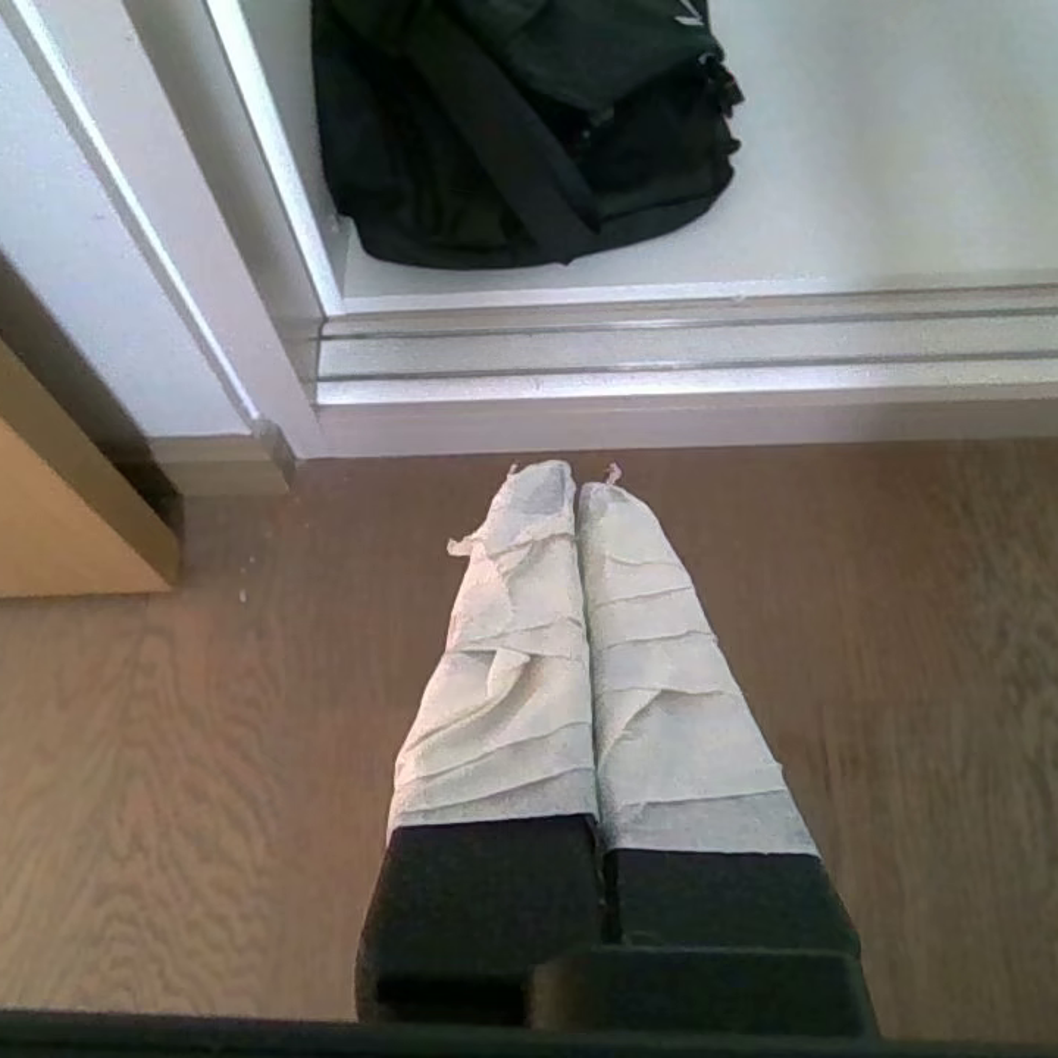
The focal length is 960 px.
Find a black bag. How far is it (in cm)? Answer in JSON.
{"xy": [522, 115], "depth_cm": 70.8}
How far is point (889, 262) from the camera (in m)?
0.781
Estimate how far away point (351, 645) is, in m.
0.763
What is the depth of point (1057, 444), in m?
0.790
